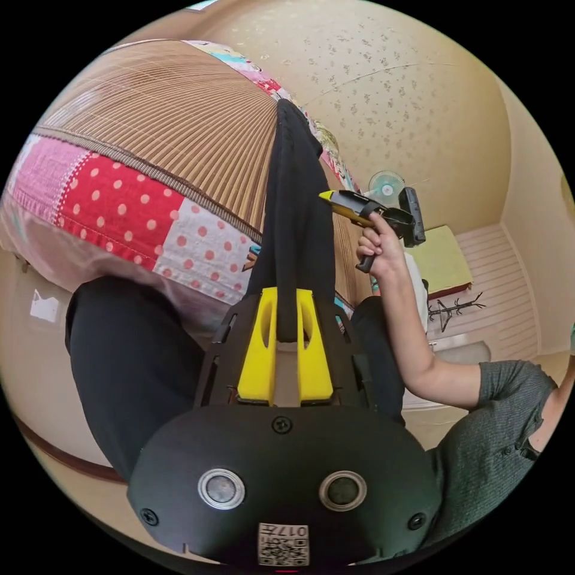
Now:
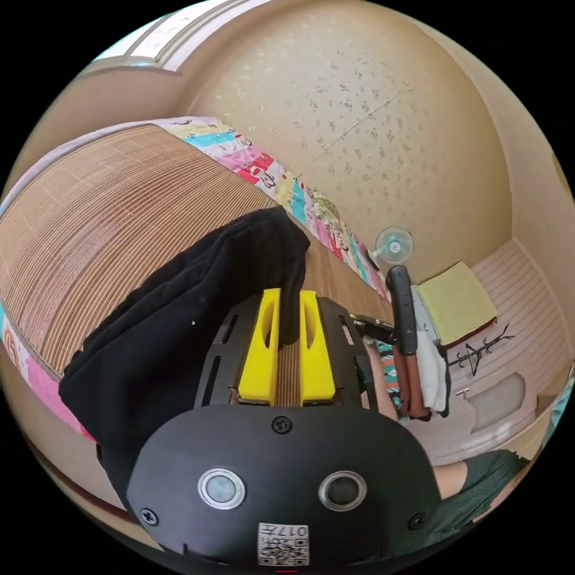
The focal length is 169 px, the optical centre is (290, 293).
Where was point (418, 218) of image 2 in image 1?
[414, 171]
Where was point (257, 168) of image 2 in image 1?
[268, 86]
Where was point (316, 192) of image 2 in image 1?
[319, 123]
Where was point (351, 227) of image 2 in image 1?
[347, 164]
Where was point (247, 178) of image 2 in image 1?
[262, 91]
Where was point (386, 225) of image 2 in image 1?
[382, 169]
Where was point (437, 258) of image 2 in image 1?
[424, 214]
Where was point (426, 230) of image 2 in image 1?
[419, 184]
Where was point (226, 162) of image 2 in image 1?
[244, 75]
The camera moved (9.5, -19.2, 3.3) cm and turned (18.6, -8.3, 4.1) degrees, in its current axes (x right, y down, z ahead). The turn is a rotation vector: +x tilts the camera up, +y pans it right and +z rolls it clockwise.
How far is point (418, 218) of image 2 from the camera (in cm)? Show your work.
In image 1: (414, 171)
Lens distortion: too large to triangulate
Estimated depth ≈ 138.3 cm
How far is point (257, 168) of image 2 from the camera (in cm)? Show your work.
In image 1: (268, 86)
Lens distortion: too large to triangulate
Estimated depth ≈ 80.0 cm
